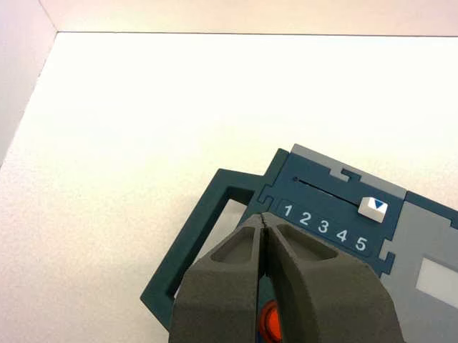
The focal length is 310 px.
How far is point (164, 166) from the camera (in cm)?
36.9
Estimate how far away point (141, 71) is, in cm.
44.3
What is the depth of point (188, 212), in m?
0.34
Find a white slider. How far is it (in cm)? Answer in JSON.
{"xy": [373, 209], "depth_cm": 22.9}
